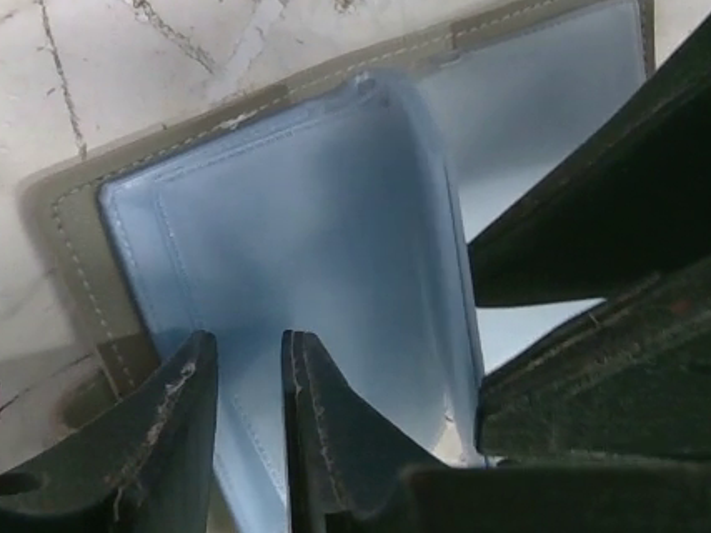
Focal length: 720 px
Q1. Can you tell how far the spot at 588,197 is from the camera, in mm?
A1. 134 millimetres, roughly.

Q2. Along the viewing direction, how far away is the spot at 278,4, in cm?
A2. About 14.9 centimetres from the camera.

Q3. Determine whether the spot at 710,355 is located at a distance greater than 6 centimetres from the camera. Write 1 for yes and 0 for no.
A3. 1

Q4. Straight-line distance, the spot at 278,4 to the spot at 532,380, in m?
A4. approx 0.092 metres

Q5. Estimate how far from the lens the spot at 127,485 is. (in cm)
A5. Maybe 7.0 centimetres.

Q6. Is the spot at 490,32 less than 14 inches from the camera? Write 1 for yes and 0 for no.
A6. 1

